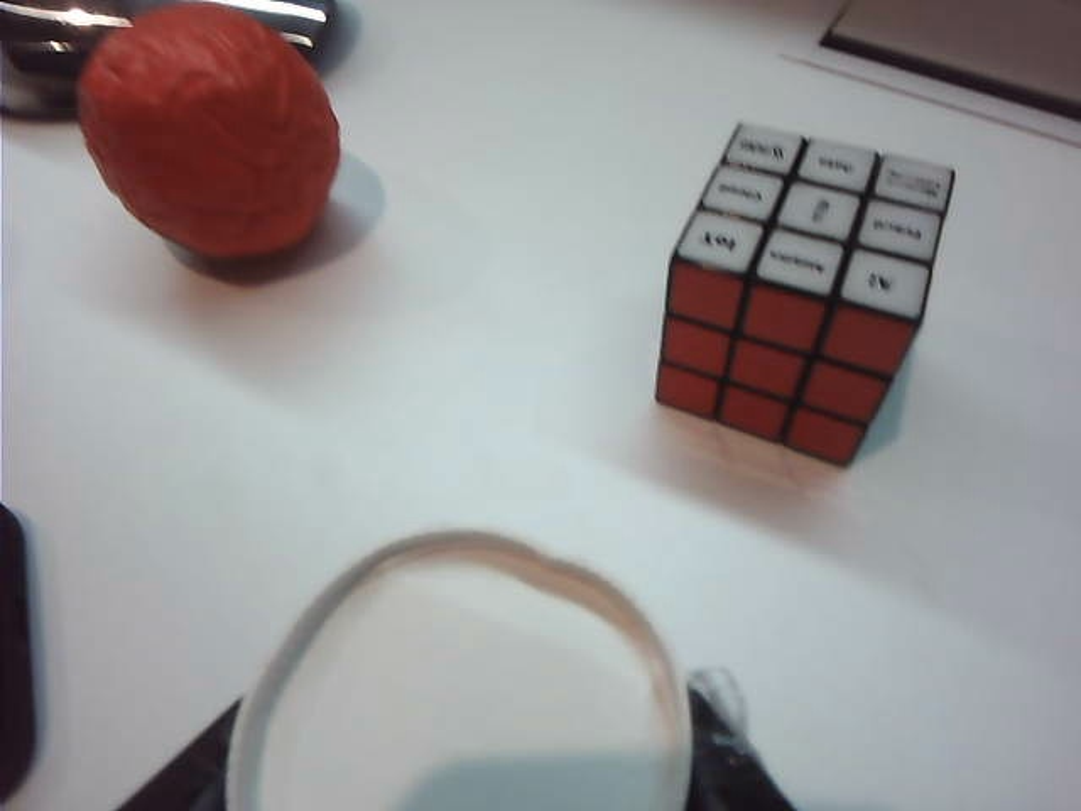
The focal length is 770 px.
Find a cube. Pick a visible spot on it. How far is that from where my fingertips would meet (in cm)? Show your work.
Where the fingertips would meet: at (478, 702), depth ≈ 9.6 cm
Cube: at (801, 266), depth ≈ 17.8 cm
Forward = object depth - fingertip depth = 17.8 - 9.6 = 8.2 cm
Right of the fingertips ≈ 6.7 cm
Down from the fingertips ≈ -6.9 cm
Total distance = √(forward² + right² + down²) = √(8.2² + 6.7² + (-6.9)²) = 12.6 cm
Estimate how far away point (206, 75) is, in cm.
21.4
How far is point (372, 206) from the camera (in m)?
0.282
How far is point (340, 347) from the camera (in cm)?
24.3
